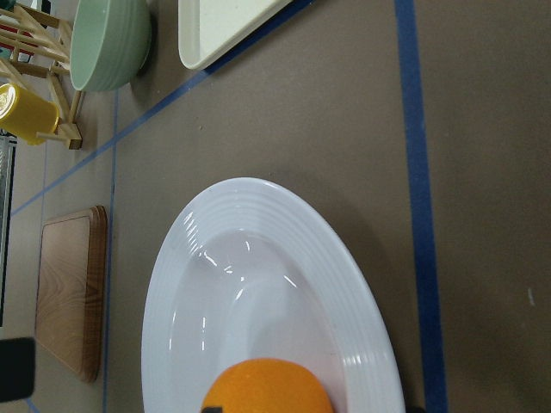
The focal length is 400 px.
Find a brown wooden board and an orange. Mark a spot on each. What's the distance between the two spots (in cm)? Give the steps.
Brown wooden board: at (70, 307), depth ≈ 53.0 cm
Orange: at (259, 385), depth ≈ 17.5 cm
Gap across the image ≈ 27.4 cm
Depth gap = 53.0 - 17.5 = 35.5 cm
Distance = sqrt(gap across the image^2 + depth gap^2) = sqrt(27.4^2 + 35.5^2) = 44.8 cm
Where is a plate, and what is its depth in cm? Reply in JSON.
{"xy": [255, 279], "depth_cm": 24.0}
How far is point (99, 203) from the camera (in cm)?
52.0
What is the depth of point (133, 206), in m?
0.431
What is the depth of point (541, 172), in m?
0.143
